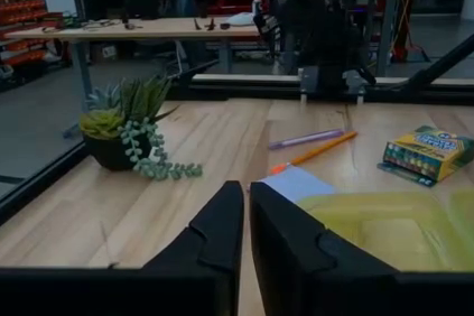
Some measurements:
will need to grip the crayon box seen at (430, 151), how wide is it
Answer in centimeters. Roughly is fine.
10 centimeters.
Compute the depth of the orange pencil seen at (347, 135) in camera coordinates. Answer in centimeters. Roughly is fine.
57 centimeters.
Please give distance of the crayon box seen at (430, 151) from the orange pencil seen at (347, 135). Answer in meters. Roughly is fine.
0.14 meters.
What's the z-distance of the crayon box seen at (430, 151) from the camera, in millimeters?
448 millimeters.
